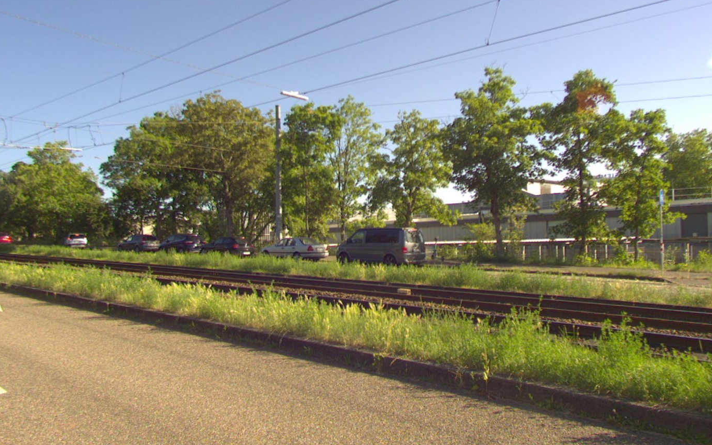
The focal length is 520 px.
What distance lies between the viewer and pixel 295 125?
38544 mm

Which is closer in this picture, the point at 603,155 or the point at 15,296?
the point at 15,296

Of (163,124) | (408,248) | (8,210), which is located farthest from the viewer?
(8,210)

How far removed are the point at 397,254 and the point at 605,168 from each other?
1308 cm

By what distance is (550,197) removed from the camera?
53850 millimetres

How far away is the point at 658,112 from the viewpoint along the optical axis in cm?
2621

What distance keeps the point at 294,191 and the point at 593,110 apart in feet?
75.0

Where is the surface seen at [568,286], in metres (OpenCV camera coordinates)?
(5.04, 1.48, 12.34)

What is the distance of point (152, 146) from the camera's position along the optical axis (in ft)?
179

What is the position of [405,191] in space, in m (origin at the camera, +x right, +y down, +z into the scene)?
(3.17, -1.90, 33.45)

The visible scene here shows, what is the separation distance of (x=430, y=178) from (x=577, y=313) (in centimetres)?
2448

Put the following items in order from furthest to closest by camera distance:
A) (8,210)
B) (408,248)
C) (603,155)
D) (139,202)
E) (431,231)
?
(8,210) → (431,231) → (139,202) → (603,155) → (408,248)

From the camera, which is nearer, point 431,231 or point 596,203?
point 596,203

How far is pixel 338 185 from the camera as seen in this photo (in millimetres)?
41787

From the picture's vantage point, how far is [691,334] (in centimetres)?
757

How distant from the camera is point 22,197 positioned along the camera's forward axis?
73.0m

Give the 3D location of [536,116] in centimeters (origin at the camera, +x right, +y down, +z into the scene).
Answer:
(961, -548, 2786)

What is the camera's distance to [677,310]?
10248 mm

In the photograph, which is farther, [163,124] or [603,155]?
[163,124]

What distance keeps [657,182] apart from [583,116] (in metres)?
4.61

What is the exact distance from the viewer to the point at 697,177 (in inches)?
3110

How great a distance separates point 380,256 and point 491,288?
11.6m

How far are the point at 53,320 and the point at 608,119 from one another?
2722 centimetres
